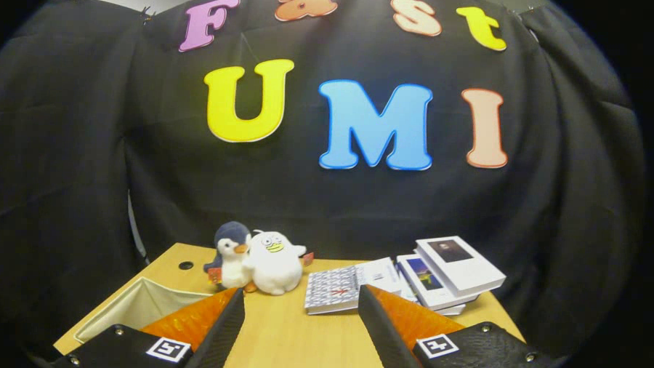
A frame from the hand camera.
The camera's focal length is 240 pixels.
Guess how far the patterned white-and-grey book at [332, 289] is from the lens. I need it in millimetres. 562 mm
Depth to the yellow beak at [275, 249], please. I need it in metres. 0.609 m
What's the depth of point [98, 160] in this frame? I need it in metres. 0.607 m
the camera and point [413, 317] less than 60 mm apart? No
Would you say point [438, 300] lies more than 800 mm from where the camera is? No
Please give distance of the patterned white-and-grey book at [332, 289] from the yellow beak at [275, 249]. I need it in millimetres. 196 mm
